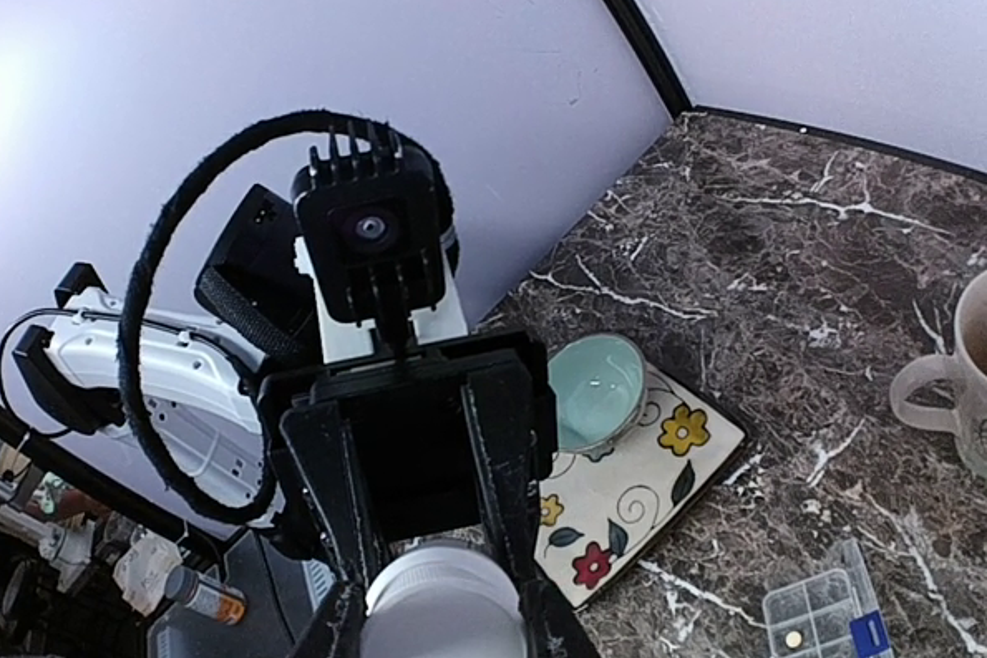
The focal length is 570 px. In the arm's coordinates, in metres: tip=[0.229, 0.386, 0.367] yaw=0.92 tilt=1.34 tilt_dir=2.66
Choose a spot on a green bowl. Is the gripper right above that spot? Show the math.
Green bowl: at (598, 373)
Going straight down, the gripper lands at: (442, 605)
Offset right in the image ≈ -0.052 m (measured in the arm's xy plane; from this camera angle, the point appears right of the landing spot)
Offset up in the image ≈ 0.315 m
Image right, in the arm's axes = (cos(yaw), sin(yaw)) = (cos(0.92), sin(0.92)) = (0.606, 0.796)
Image up, in the arm's axes = (-sin(yaw), cos(yaw)) = (-0.796, 0.606)
Move = offset right · image right + offset up · image up = -0.052 · (0.606, 0.796) + 0.315 · (-0.796, 0.606) = (-0.282, 0.149) m
Target = tip + move = (0.229, 0.386) + (-0.282, 0.149) = (-0.053, 0.535) m
Distance to move = √((-0.282)² + 0.149²) = 0.319 m
Lined up (within 0.02 m)? 0.319 ≥ 0.02, so no
